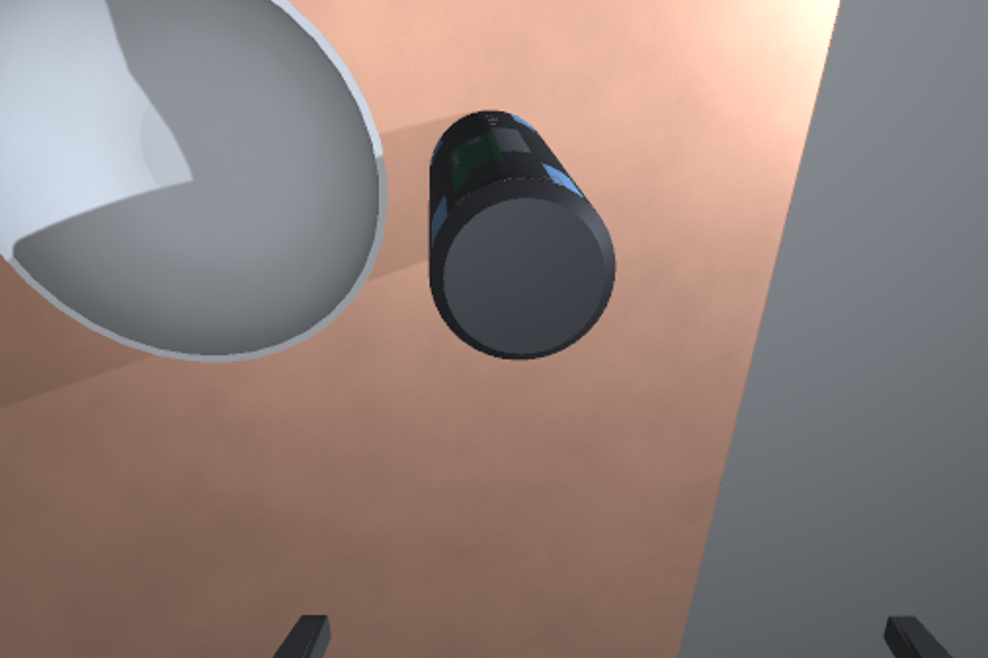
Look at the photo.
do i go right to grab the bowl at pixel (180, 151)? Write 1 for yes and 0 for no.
0
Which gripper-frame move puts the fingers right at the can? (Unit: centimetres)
2 cm left, 5 cm up, 10 cm forward.
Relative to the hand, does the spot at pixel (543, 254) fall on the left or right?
Left.
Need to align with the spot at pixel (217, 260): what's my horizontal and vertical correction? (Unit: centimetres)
15 cm left, 2 cm up.
